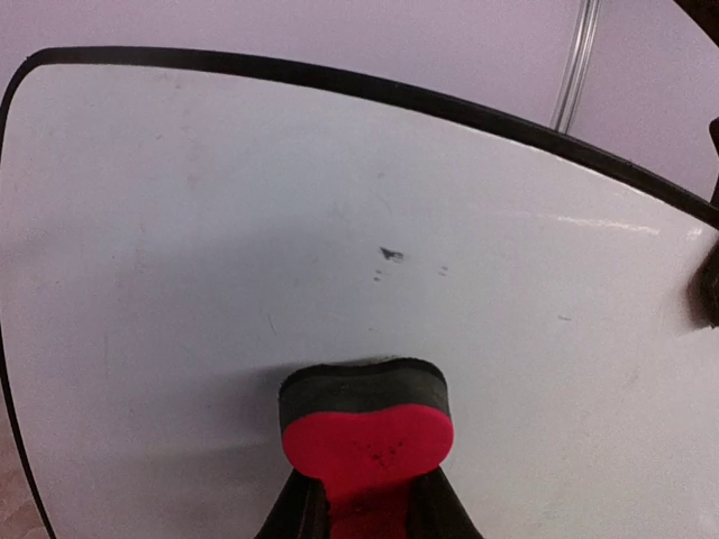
**Question:** Pixel (287, 495) to pixel (187, 519), how far? Use inches. Digits only.
**Answer:** 2.8

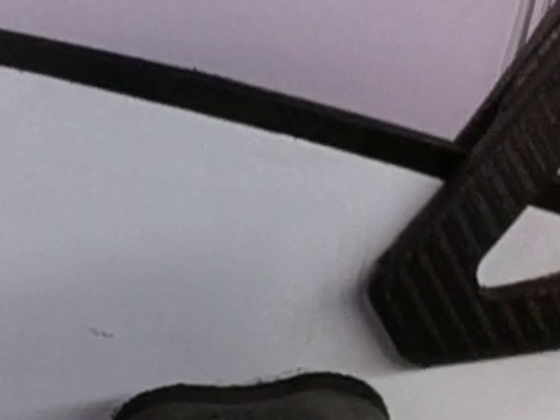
**Question:** Pixel (318, 275) to pixel (188, 333), how far? Use inches. Digits only.
**Answer:** 0.8

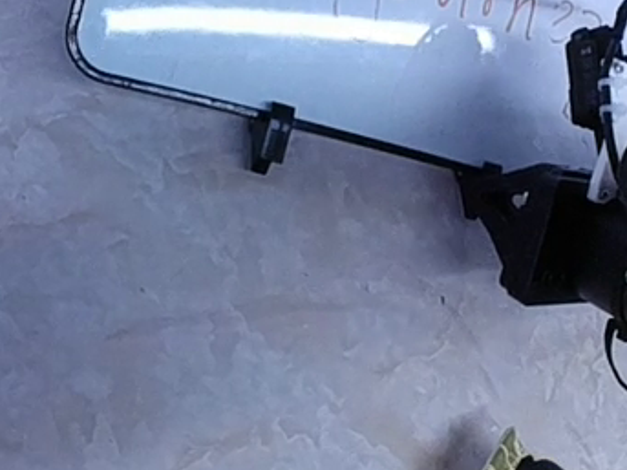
**Question:** Pixel (125, 28) to pixel (479, 149), how far? Use inches. Digits only.
**Answer:** 8.9

